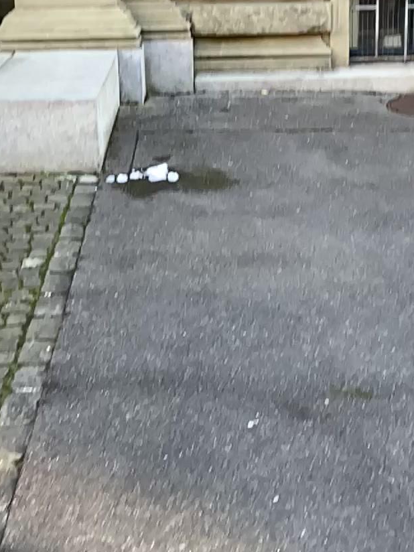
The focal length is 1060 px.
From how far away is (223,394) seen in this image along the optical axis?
3400mm

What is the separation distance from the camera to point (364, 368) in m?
3.53

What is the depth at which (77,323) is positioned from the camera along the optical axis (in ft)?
12.7

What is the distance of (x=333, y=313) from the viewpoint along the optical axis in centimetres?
390

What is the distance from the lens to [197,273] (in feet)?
14.0

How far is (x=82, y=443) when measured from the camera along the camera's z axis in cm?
314
